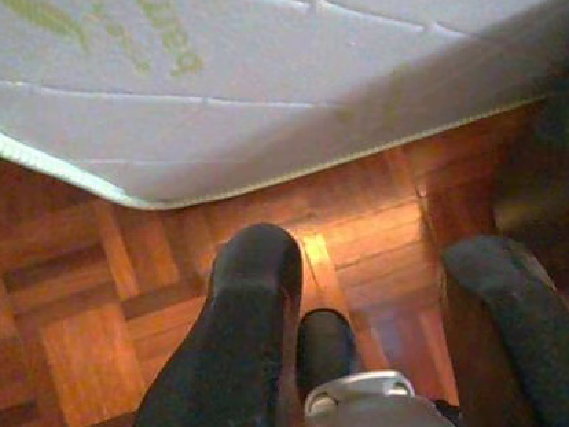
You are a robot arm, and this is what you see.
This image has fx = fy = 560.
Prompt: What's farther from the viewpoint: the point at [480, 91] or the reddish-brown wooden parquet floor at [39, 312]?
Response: reddish-brown wooden parquet floor at [39, 312]

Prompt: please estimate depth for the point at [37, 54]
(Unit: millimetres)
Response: 266

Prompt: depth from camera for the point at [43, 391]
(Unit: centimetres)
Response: 65.1

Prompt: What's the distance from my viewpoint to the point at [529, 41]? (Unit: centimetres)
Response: 44.1

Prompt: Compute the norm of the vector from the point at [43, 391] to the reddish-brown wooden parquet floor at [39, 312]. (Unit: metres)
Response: 0.090

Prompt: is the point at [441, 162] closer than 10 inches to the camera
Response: no

